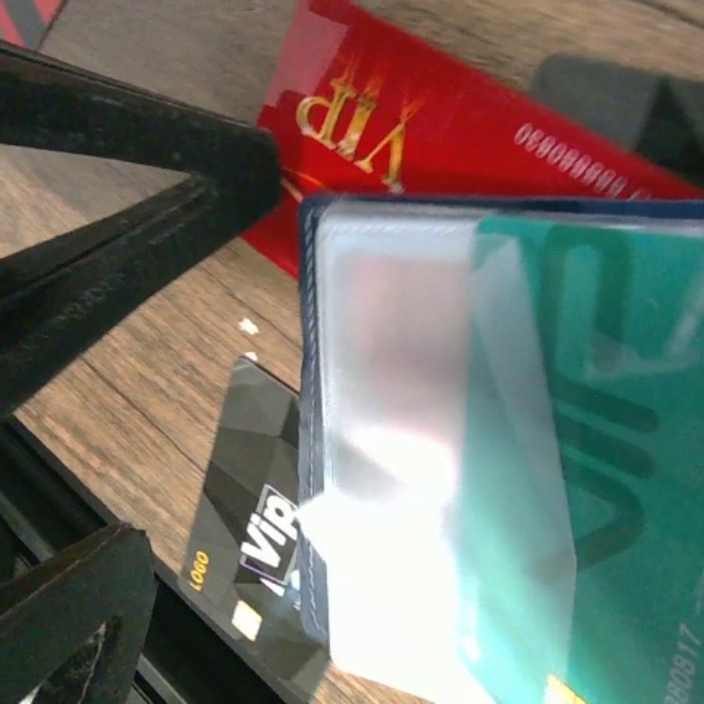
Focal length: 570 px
Where would you grab the black VIP card near (x=238, y=575), its left or right side, to pull it in toward the middle of the image? Answer in JSON.
Answer: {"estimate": "right"}
In normalised coordinates running from -1 at the left edge to +1 at the right edge, is the teal credit card near (x=691, y=377)'s horizontal coordinate negative or positive? Answer in JSON.
Answer: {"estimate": "positive"}
Wedging a spacer between the teal credit card near (x=691, y=377) and the black VIP card near (x=238, y=575), should it be placed just left or right of the teal credit card near (x=691, y=377) in the image? Answer in JSON.
Answer: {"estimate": "left"}
With y measured upward from the image's bottom edge, is the y of the red VIP card near (x=371, y=110) greater than the y of the teal credit card near (x=691, y=377)? Answer in JSON.
Answer: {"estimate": "yes"}
If the camera's view of one object were obstructed by the other after lining them up, which would be doing the obstructing, the red VIP card near (x=371, y=110) or the black VIP card near (x=238, y=575)? Answer in JSON.
Answer: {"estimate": "the red VIP card"}
If a function returns true when its first argument is farther from the camera, does `check(the black VIP card near (x=238, y=575), the red VIP card near (x=371, y=110))` return true? Answer in JSON.
Answer: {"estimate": "yes"}
